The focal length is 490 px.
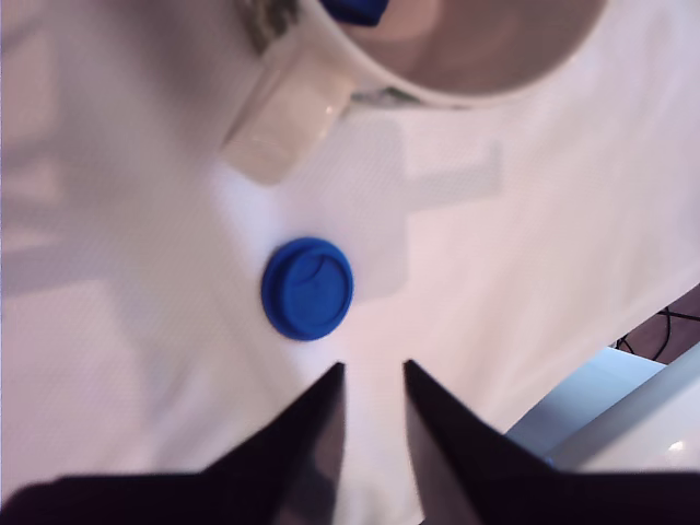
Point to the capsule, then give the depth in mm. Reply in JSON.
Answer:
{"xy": [307, 288], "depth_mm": 211}

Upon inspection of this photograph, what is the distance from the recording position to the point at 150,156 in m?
0.187

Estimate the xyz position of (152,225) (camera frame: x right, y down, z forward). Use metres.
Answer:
(-0.077, -0.013, 0.190)

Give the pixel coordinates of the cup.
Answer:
[481,54]

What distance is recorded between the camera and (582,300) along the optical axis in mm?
268

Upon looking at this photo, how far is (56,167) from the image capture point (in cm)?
17.6

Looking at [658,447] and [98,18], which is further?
[658,447]

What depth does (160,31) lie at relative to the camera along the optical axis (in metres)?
0.183

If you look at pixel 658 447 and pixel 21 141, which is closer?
pixel 21 141

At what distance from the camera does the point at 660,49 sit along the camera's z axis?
270 millimetres

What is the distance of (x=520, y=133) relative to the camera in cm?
24.4

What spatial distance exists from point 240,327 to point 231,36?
116 millimetres

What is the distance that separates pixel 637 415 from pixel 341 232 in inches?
8.37

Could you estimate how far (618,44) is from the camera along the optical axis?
259 mm

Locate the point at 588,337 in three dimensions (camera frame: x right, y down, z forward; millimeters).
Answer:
(130, 42, 274)

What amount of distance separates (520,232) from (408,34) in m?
0.109

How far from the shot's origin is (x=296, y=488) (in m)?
0.081

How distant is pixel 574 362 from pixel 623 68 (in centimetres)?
16.0
